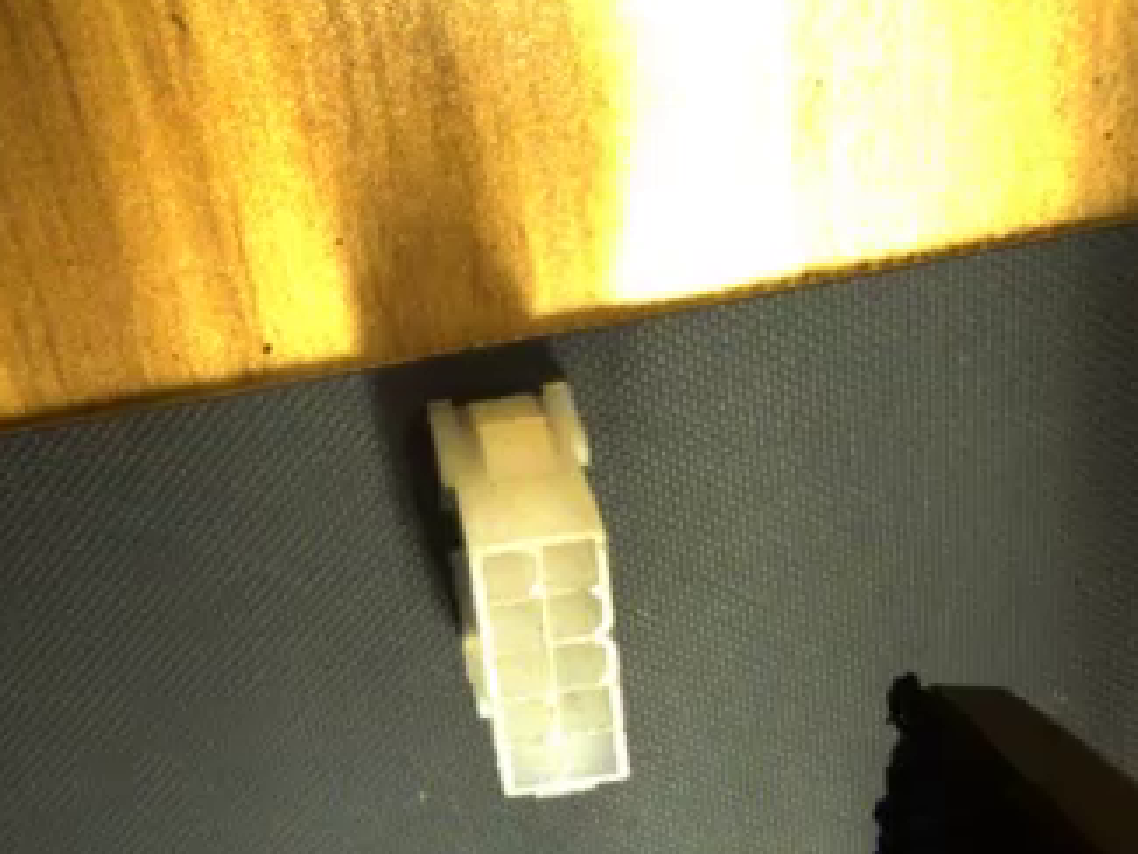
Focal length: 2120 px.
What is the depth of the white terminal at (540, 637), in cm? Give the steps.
True span ≈ 3.5 cm
Edges: (505, 397), (564, 791)
Span in the image = √((564 − 505)² + (791 − 397)²) = 398 px
Depth = focal length × true span ÷ span in the image = 2120 × 3.5 ÷ 398 = 18.6 cm
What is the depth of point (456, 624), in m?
0.20
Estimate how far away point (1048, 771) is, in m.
0.10
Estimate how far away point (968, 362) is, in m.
0.19
